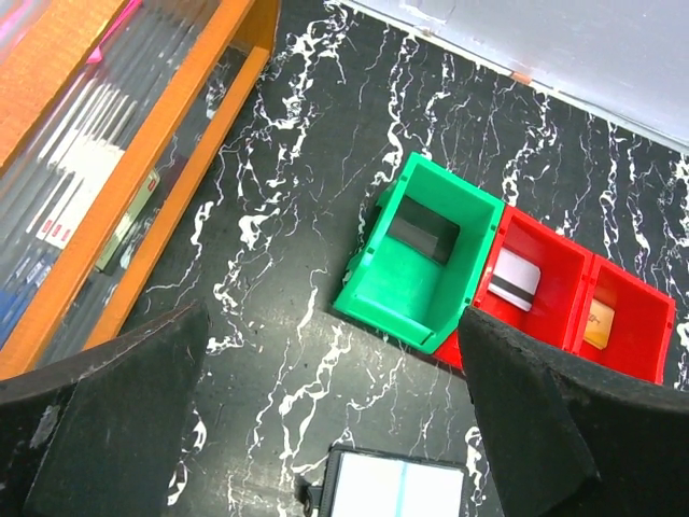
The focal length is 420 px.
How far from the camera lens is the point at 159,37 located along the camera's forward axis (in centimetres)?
35.7

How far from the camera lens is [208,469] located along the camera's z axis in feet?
1.339

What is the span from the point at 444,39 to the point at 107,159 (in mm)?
491

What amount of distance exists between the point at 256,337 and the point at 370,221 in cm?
18.9

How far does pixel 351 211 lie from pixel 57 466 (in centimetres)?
44.8

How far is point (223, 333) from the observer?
440 mm

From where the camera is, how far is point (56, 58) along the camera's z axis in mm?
216

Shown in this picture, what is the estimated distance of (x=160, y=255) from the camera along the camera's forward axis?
1.452 ft

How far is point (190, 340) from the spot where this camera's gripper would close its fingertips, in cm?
4.8

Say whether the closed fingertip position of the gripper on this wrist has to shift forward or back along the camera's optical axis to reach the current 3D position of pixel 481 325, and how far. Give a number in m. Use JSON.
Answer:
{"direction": "back", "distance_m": 0.022}

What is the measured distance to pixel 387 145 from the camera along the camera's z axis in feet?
1.758

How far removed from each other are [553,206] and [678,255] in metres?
0.214

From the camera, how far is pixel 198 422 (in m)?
0.415

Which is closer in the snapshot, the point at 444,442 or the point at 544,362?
the point at 544,362

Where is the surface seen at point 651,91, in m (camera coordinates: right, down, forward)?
(0.456, -0.247, 0.604)

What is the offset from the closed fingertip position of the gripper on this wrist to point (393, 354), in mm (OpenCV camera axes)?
(66, 86, 327)

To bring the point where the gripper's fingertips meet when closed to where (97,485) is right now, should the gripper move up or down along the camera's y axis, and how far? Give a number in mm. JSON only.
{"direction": "down", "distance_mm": 25}

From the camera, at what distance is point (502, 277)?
0.518 metres

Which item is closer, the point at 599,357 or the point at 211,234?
the point at 211,234

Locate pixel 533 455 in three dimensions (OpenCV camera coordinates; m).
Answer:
(0.044, 0.043, 0.093)

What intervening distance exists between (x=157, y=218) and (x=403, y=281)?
27.7 cm

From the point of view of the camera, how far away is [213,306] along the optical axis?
0.444m

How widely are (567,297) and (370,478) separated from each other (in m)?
0.290

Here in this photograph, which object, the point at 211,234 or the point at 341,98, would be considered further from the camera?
the point at 341,98

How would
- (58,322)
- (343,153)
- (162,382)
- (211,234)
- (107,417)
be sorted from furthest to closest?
(343,153), (211,234), (58,322), (162,382), (107,417)

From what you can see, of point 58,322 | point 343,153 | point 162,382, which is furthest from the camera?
point 343,153

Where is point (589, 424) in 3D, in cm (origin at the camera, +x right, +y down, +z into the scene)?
(4.4, 2.8, 7.2)
